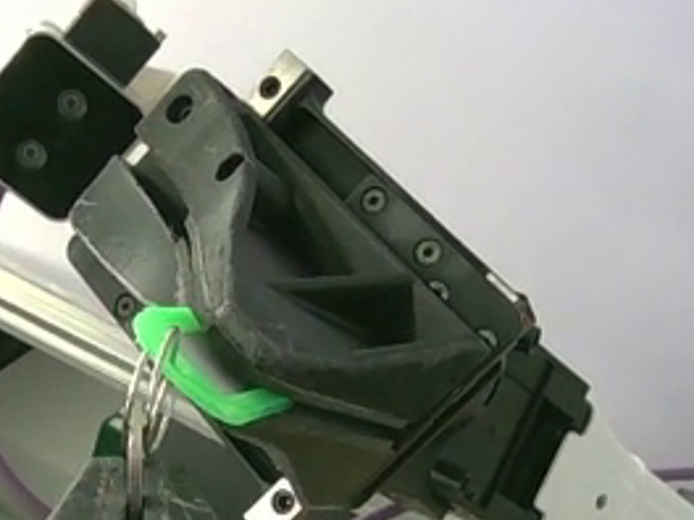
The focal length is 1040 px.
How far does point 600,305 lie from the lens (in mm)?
630

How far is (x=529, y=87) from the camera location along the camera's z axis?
599mm

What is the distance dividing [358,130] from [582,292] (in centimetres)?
16.0

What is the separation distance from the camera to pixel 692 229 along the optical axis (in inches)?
23.62

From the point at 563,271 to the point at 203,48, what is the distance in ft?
0.835

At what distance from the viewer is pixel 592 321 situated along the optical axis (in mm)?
636

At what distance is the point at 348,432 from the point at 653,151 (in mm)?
431

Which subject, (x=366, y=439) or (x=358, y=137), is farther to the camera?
(x=358, y=137)

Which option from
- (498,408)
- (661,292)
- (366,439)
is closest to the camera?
(366,439)

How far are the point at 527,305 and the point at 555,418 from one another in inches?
6.61

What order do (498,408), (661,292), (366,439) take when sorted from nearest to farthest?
(366,439)
(498,408)
(661,292)

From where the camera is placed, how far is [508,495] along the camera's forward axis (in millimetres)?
382

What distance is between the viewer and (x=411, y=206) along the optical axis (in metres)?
0.246

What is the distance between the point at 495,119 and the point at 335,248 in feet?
1.269

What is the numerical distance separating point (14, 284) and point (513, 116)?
1.260ft

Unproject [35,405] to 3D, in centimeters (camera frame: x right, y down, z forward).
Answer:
(-109.6, 51.2, 352.4)

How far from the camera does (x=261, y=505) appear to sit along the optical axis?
245mm

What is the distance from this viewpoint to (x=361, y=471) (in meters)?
0.225

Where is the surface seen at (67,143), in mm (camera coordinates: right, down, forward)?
(-78, -33, 285)

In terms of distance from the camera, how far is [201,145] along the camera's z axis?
0.242m

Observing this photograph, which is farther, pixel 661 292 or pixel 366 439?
pixel 661 292

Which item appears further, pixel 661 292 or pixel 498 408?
pixel 661 292

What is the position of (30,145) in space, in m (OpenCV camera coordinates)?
(-0.088, -0.032, 0.282)
